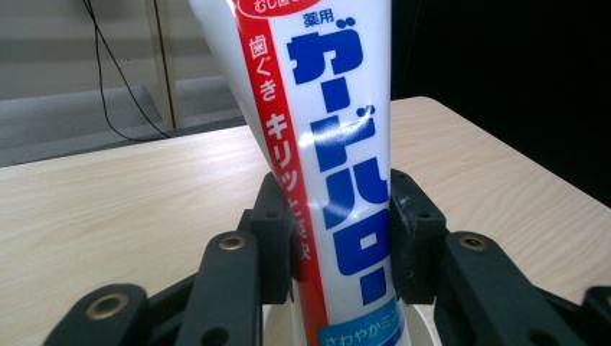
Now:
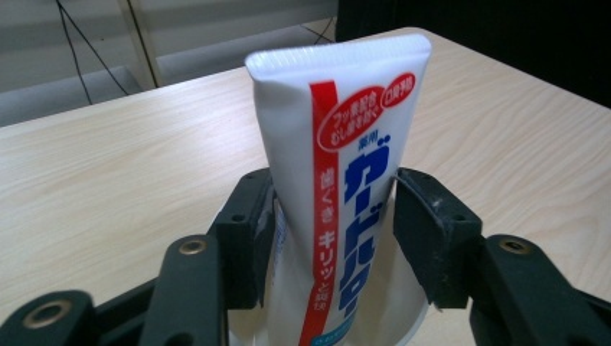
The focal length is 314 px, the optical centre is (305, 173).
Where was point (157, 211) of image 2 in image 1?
[188, 262]
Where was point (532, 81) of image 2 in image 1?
[532, 165]
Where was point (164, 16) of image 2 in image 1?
[190, 45]
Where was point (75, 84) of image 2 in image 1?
[95, 97]
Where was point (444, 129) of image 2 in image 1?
[450, 206]
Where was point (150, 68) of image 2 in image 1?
[168, 90]
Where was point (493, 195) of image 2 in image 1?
hidden
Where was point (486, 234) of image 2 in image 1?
hidden
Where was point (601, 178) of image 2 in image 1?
[590, 272]
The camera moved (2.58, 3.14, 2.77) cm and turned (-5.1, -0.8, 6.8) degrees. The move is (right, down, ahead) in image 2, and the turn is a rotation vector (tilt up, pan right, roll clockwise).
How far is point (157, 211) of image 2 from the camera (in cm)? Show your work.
In image 1: (188, 262)
Lens distortion: small
Without the rotation = (188, 262) rotated by (5.1, 0.8, -6.8) degrees = (205, 245)
Disparity in x = 205 - 157 = 48 px
Pixels from centre = 205 - 305 = -100 px
Depth = (focal length * move right - pixels from centre * move ahead) / disparity = (314 * 2.58 - (-100) * 2.77) / 48 = (810.12 - (-277)) / 48 = 1087.12 / 48 = 22.6 cm
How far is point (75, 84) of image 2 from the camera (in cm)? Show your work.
In image 1: (95, 97)
Lens distortion: small
Without the rotation = (95, 97) rotated by (5.1, 0.8, -6.8) degrees = (87, 93)
Disparity in x = 87 - 75 = 12 px
Pixels from centre = 87 - 305 = -218 px
Depth = (focal length * move right - pixels from centre * move ahead) / disparity = (314 * 2.58 - (-218) * 2.77) / 12 = (810.12 - (-603.86)) / 12 = 1413.98 / 12 = 117.8 cm
